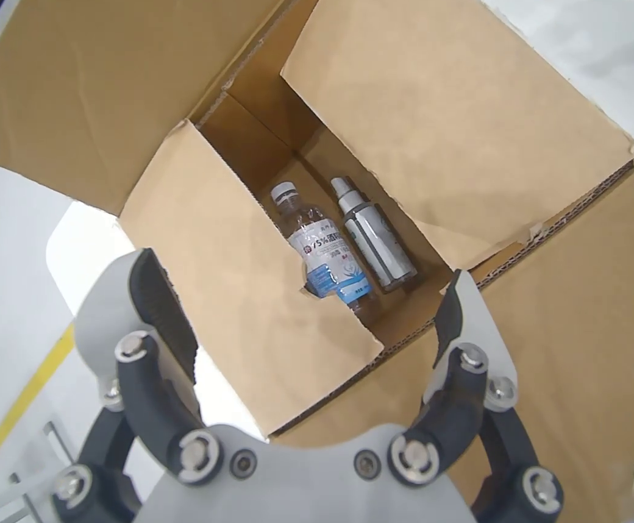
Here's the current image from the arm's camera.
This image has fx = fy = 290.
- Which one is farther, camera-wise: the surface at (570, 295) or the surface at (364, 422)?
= surface at (364, 422)
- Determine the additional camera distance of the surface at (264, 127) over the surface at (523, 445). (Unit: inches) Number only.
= 8.5
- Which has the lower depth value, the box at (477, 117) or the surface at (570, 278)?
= surface at (570, 278)
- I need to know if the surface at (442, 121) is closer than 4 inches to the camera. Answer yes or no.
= No.
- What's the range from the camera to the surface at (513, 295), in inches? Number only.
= 6.4
